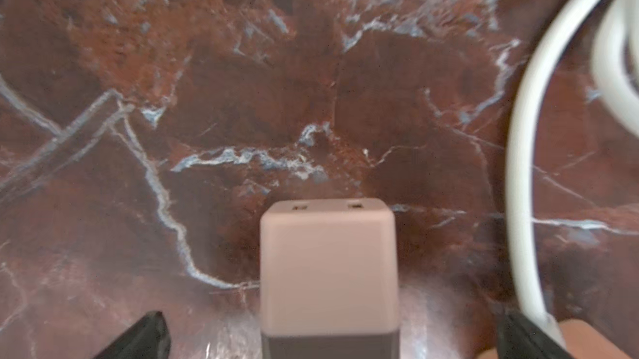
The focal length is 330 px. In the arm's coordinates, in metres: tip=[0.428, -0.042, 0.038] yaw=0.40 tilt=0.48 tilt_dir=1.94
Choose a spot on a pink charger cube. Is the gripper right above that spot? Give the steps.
Pink charger cube: at (328, 282)
Where the gripper would land: (331, 328)
Gap right in the picture ≈ 0.000 m
Gap up in the picture ≈ 0.012 m
Picture right, in the arm's axes = (cos(yaw), sin(yaw)) = (cos(0.40), sin(0.40)) = (0.921, 0.389)
Picture up, in the arm's axes = (-sin(yaw), cos(yaw)) = (-0.389, 0.921)
Move = gap right × picture right + gap up × picture up = 0.000 × (0.921, 0.389) + 0.012 × (-0.389, 0.921) = (-0.005, 0.011) m
Target = tip + move = (0.428, -0.042) + (-0.005, 0.011) = (0.423, -0.031) m
Distance to move = √((-0.005)² + 0.011²) = 0.012 m
Lined up (within 0.02 m)? 0.012 < 0.02, so yes
